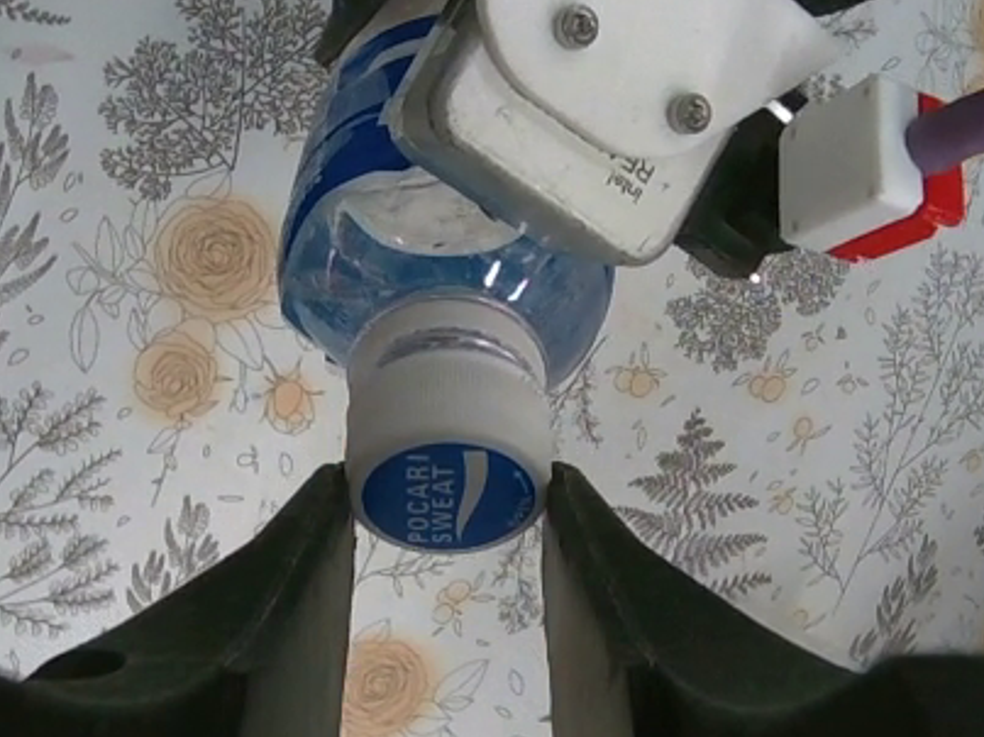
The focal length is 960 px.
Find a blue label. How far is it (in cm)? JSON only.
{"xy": [450, 496], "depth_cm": 13.1}
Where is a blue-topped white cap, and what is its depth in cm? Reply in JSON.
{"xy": [450, 447], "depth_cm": 12.7}
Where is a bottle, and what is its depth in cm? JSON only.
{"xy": [450, 316], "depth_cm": 14.5}
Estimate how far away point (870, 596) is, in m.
0.43
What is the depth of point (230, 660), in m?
0.07
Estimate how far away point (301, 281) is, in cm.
16.7
